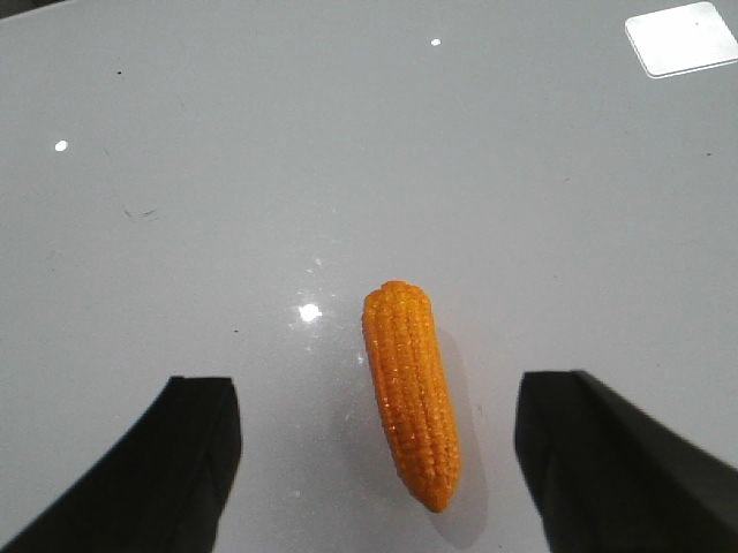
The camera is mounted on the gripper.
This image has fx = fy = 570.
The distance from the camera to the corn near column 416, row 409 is 316 mm.
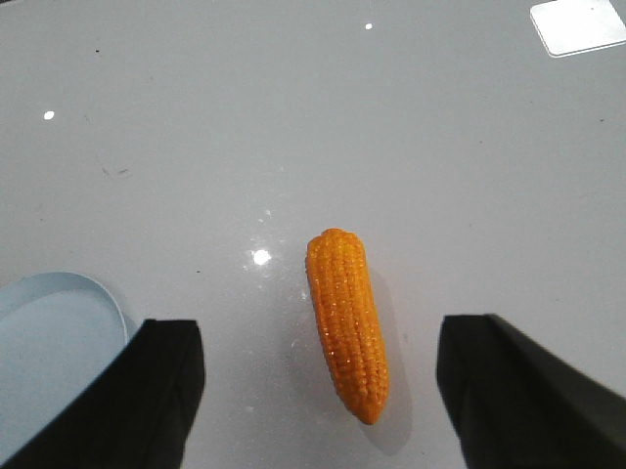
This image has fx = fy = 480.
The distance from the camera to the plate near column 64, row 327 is 415 mm.
